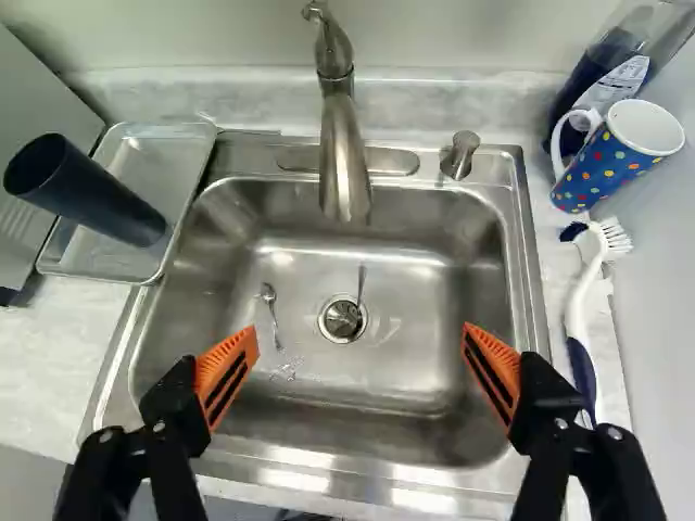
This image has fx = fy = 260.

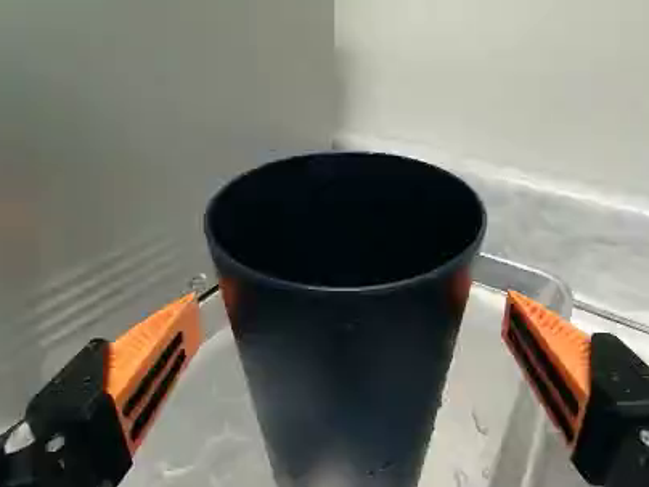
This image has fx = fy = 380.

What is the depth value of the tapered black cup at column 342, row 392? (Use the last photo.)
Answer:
108 mm
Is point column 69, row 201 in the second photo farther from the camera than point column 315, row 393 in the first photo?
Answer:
No
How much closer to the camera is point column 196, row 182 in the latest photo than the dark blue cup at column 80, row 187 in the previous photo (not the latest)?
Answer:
48 mm
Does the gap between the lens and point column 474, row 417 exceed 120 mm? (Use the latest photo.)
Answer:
Yes
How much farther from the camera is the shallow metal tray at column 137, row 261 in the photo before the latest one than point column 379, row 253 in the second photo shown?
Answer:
256 mm
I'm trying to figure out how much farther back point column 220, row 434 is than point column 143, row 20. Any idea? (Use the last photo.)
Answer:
47 mm
